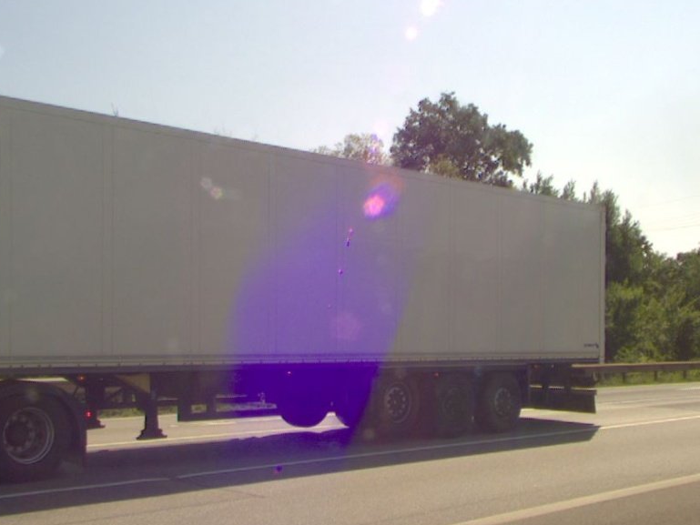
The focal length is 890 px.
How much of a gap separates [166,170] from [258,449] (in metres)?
4.11

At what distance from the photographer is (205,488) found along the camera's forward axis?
29.9ft

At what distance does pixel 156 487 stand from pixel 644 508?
15.8ft

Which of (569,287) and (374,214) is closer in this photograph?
(374,214)

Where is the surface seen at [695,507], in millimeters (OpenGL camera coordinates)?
(3180, -2170, -8239)

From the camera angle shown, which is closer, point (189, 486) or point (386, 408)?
point (189, 486)

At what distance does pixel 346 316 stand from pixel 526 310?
4.20 metres

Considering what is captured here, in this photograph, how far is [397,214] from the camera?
44.2 feet

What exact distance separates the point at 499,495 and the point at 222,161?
5.30m

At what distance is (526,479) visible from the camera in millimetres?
9935

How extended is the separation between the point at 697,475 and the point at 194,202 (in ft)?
22.0

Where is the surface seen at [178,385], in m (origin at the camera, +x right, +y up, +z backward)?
(-2.21, -1.53, -11.34)

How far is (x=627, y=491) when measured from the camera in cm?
905

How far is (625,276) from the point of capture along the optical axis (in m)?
59.8

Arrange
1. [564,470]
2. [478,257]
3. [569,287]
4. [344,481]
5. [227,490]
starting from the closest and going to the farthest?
[227,490], [344,481], [564,470], [478,257], [569,287]

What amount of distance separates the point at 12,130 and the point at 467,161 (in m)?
66.2

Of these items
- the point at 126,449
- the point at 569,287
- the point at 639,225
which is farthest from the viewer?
the point at 639,225

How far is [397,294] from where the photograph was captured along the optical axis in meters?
13.4

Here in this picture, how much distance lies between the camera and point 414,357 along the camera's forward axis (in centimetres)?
1352

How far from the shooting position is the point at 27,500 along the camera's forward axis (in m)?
8.29

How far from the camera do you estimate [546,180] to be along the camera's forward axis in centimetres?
5332

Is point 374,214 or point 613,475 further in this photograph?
point 374,214

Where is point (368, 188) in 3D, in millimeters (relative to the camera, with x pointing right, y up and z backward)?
(254, 1014, -13089)
